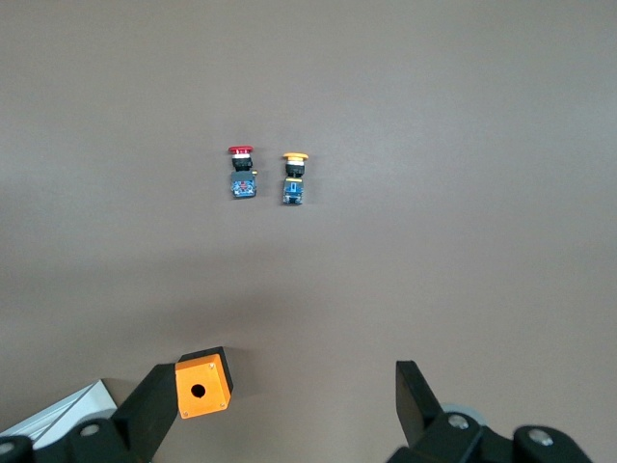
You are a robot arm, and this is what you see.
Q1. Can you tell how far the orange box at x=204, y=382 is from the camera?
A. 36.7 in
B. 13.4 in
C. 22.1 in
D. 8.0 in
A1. C

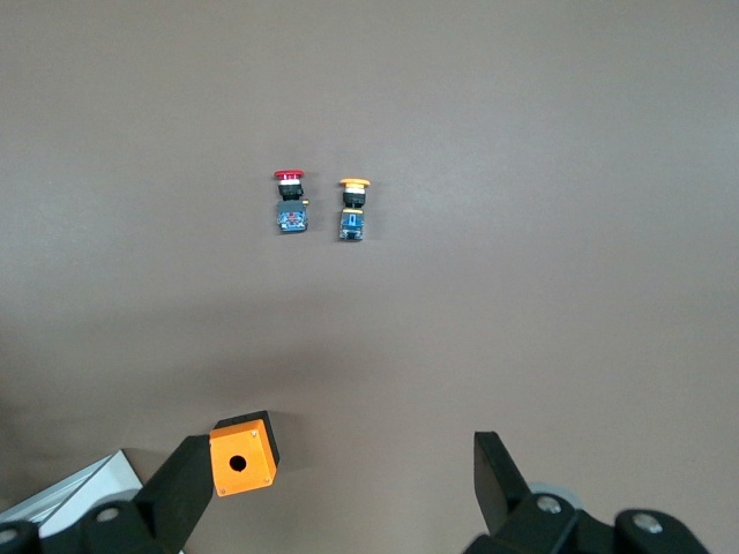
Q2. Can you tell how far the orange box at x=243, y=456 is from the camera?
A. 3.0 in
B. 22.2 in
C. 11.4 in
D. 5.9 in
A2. B

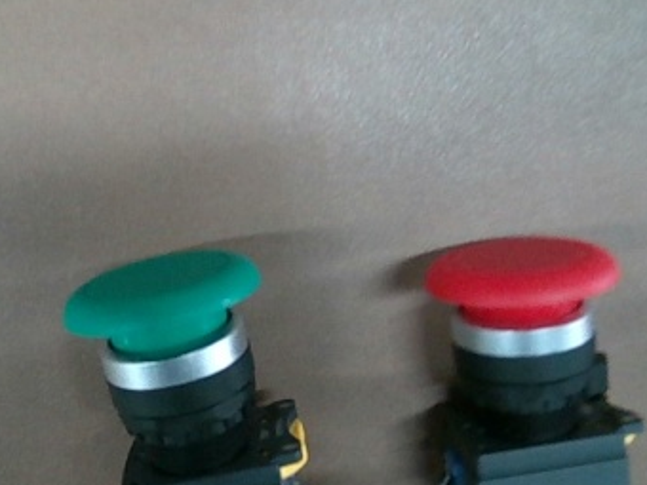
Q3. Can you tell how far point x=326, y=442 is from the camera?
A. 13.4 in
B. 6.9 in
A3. B

